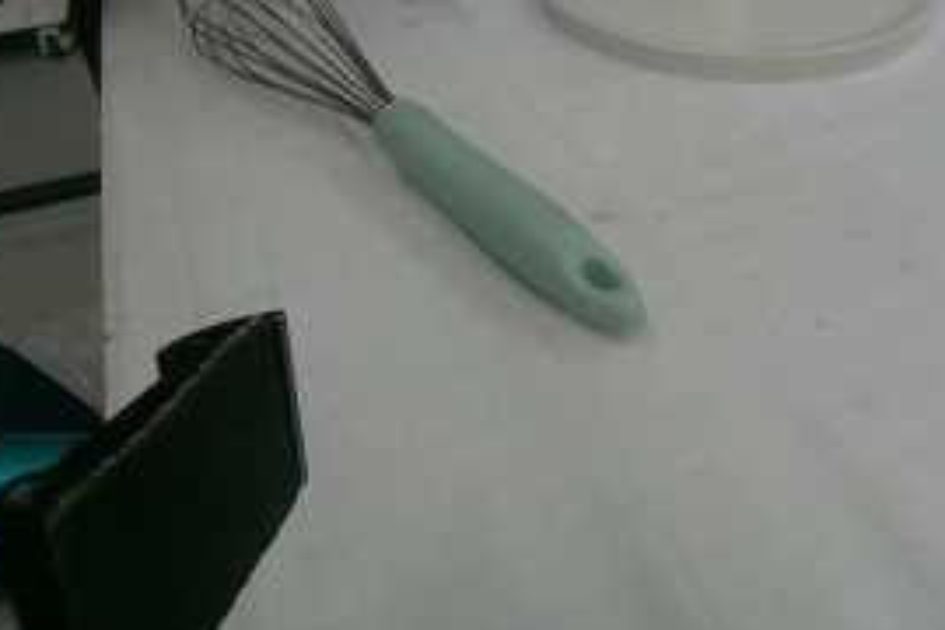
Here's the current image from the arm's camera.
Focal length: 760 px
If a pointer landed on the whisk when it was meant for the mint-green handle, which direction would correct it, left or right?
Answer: Right.
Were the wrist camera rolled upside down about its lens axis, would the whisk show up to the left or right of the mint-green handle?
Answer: Right.
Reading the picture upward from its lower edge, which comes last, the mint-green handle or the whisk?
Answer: The whisk.
